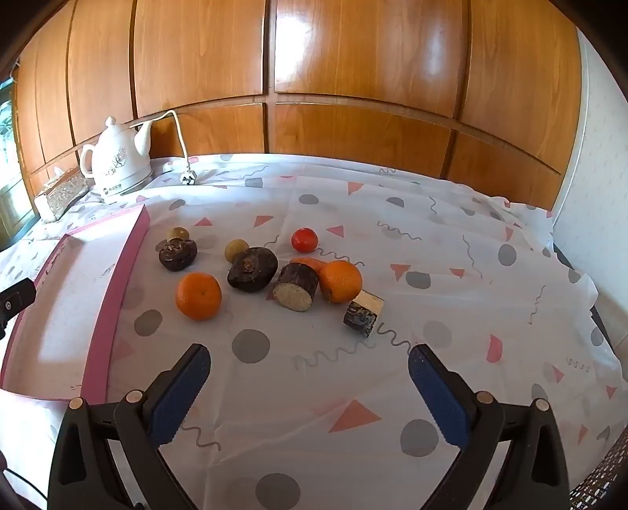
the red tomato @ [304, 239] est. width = 0.030 m
